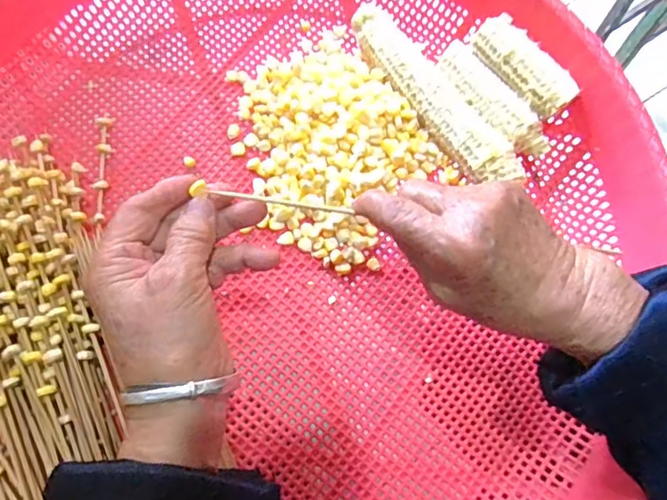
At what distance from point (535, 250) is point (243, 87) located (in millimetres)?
250

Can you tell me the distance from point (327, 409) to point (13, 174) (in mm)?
250

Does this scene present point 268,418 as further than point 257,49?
No

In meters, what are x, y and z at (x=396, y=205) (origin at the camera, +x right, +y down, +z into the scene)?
(0.032, -0.023, 0.265)

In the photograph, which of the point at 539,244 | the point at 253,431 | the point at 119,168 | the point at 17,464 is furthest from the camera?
the point at 119,168

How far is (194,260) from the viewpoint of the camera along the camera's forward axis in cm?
25.6

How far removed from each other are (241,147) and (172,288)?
0.171m

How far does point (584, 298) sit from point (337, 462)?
0.185 meters

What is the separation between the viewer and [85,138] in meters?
0.390

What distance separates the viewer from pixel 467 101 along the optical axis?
37.7 cm

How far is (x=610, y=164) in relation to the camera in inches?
14.43

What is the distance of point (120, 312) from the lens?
241mm

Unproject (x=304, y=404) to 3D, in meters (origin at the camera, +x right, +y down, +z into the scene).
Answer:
(-0.019, 0.101, 0.350)

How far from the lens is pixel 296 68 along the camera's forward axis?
1.299 ft

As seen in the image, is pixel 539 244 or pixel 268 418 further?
pixel 268 418

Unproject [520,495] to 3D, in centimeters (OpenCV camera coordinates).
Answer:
(12.0, 15.7, 34.3)

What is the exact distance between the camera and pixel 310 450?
345 mm

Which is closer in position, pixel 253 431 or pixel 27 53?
pixel 253 431

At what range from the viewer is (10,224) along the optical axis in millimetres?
319

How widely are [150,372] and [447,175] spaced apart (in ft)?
0.812

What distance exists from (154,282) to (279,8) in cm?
27.7

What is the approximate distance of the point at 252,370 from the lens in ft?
1.161

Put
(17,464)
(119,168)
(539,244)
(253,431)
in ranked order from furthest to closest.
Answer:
(119,168) → (253,431) → (17,464) → (539,244)
